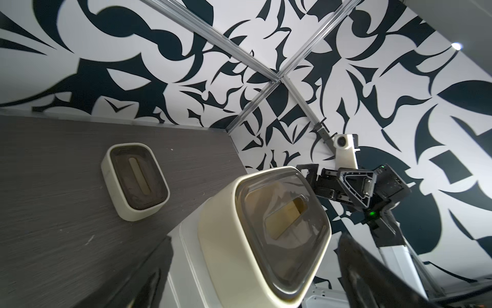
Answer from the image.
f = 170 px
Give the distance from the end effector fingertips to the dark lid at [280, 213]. Around 116 mm
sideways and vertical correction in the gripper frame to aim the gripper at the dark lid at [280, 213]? 36 mm right / 68 mm down
